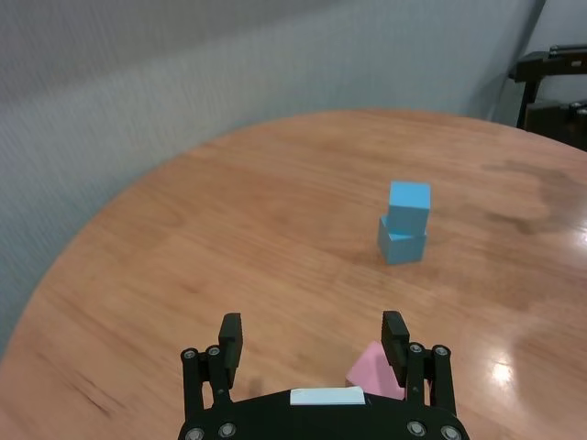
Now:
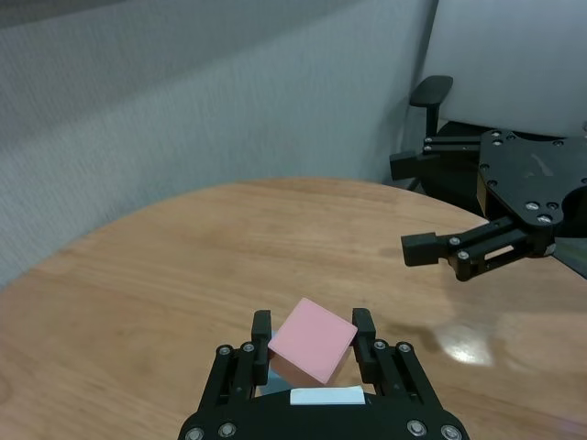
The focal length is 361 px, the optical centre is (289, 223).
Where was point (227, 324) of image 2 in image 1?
[346, 200]
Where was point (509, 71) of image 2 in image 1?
out of view
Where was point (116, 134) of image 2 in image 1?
[258, 53]
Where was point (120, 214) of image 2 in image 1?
[247, 125]
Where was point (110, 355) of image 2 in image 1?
[252, 209]
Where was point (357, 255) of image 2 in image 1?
[459, 167]
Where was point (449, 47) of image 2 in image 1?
[564, 20]
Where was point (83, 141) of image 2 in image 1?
[234, 54]
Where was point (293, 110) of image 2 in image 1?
[396, 63]
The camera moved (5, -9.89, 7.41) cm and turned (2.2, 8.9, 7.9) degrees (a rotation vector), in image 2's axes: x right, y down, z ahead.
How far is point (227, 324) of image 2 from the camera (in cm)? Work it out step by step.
In image 1: (346, 200)
Lens distortion: small
With the camera's turn undone = (346, 200) rotated by (-2.2, -8.9, -7.9) degrees = (287, 210)
Shift in y = 210 - 324 = -114 px
Pixels from centre = 210 - 223 = -13 px
Depth = (focal length × move down - pixels from centre × move ahead) / shift = (361 × (-9.89) - (-13) × 7.41) / (-114) = (-3570.29 - (-96.33)) / (-114) = -3473.96 / (-114) = 30.5 cm
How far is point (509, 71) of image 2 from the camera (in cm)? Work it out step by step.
In image 1: out of view, so can't triangulate
Depth by eye ≈ 104.6 cm
